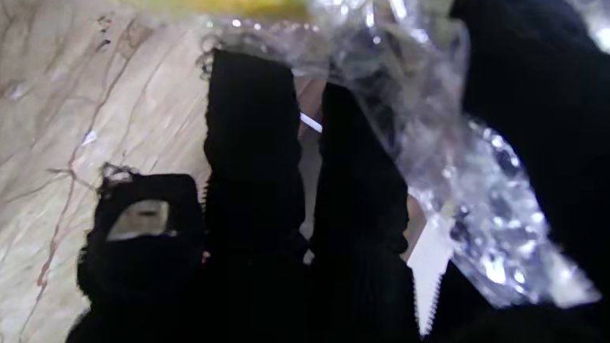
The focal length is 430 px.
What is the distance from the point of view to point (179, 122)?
0.311m

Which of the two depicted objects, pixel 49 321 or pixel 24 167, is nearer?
pixel 24 167

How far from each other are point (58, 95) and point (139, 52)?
4.7 centimetres

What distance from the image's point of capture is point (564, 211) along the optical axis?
0.061 m

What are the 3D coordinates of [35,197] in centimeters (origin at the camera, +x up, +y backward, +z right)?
(-1.2, -21.6, -13.0)

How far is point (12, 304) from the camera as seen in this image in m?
0.262

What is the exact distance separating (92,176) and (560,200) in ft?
0.812

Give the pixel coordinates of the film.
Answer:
(455, 184)

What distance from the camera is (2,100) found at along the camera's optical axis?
16.0cm

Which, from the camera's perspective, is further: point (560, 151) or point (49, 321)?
point (49, 321)

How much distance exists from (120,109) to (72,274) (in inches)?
5.69

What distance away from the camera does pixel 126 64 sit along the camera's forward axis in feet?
0.697

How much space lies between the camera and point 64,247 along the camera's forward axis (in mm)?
276

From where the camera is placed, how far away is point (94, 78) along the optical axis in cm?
19.8

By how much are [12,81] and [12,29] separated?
0.86 inches

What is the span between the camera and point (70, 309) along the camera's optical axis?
347 mm

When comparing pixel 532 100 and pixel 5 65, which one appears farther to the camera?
pixel 5 65

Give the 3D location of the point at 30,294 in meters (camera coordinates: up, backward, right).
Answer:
(-0.074, -0.275, -0.166)
